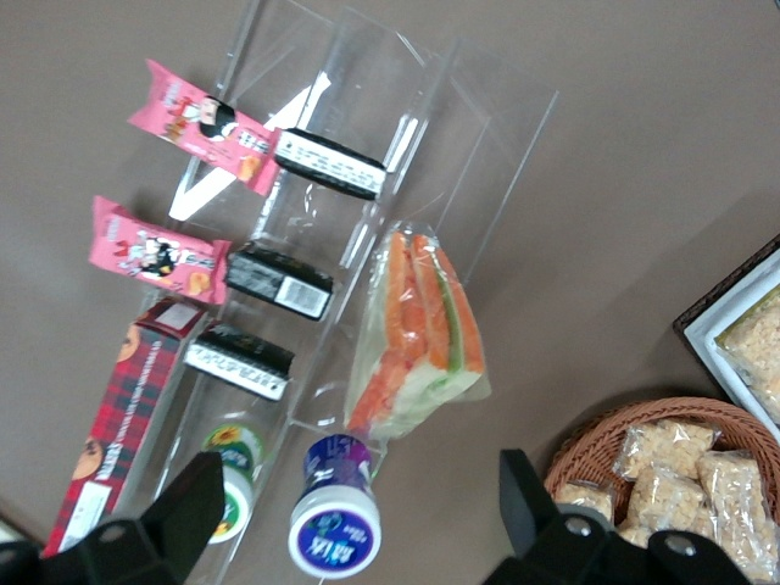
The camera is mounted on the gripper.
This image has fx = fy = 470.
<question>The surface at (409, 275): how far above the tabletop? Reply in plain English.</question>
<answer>Its height is 20 centimeters.</answer>
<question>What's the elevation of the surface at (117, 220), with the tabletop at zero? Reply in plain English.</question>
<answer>It's 7 centimeters up.</answer>
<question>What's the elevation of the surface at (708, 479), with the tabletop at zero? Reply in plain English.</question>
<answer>It's 6 centimeters up.</answer>
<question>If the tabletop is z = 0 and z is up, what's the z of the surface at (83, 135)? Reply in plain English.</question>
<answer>It's 0 centimeters up.</answer>
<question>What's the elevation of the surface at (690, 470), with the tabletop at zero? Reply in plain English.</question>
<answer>Its height is 4 centimeters.</answer>
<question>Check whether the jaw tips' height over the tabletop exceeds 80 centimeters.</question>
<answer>No.</answer>
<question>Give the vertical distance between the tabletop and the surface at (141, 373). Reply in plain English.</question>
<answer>It's 11 centimeters up.</answer>
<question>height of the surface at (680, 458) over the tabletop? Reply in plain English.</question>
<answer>Its height is 4 centimeters.</answer>
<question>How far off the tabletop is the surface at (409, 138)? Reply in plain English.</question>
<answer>It's 0 centimeters up.</answer>
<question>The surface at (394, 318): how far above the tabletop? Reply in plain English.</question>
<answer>Its height is 23 centimeters.</answer>
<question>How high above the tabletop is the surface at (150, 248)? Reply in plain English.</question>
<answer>It's 7 centimeters up.</answer>
